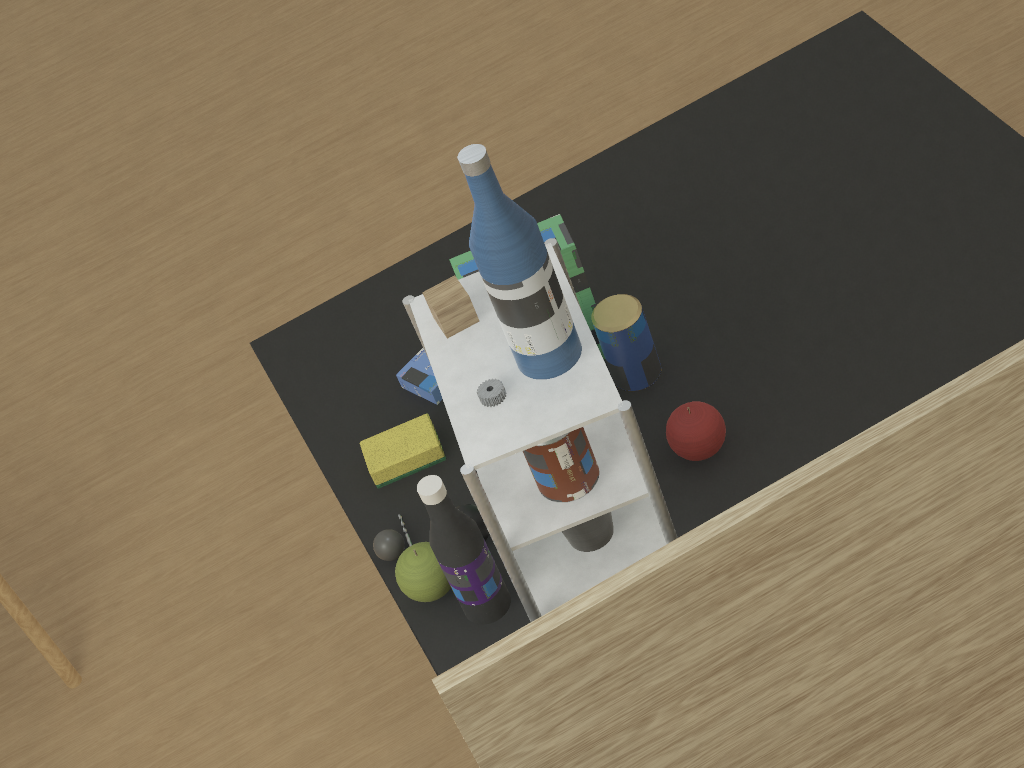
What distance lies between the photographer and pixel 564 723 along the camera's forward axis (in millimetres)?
1832

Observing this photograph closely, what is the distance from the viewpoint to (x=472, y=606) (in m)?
2.219

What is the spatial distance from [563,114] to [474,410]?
6.389 feet

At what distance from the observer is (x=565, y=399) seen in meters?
2.038

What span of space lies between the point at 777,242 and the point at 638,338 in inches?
11.93

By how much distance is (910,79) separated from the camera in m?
2.700

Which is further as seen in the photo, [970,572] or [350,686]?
[350,686]

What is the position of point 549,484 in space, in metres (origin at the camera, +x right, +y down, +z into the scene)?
(0.043, 0.114, 2.110)

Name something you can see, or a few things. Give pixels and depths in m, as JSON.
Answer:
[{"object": "gear", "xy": [491, 392], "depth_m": 2.058}, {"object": "can", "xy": [626, 342], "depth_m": 2.364}]

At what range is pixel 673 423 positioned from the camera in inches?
90.27

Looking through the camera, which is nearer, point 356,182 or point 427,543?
point 427,543

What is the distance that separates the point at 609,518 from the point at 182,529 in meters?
1.364

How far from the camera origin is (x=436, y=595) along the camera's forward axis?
2.259m

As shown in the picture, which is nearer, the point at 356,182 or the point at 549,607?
the point at 549,607

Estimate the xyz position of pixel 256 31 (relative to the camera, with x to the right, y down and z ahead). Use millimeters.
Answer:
(-613, -845, 4463)

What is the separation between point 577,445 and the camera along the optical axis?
6.823 feet

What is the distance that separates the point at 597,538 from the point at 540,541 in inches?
3.39

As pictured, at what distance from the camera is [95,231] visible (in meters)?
4.098
